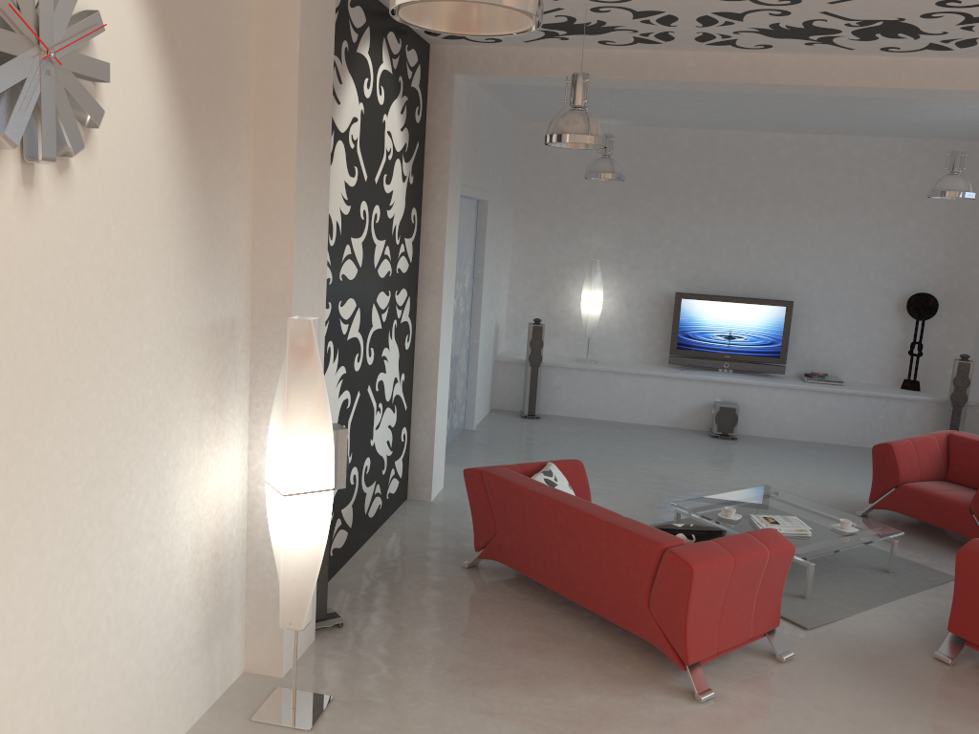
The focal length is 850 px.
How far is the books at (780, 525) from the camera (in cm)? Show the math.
Endpoints: (753, 523), (810, 526)
Actual size ≈ 39.2 cm
Apparent size = √((810 − 753)² + (526 − 523)²) = 57 px
Distance from the camera = focal length × actual size ÷ apparent size = 850 × 39.2 ÷ 57 = 584.6 cm
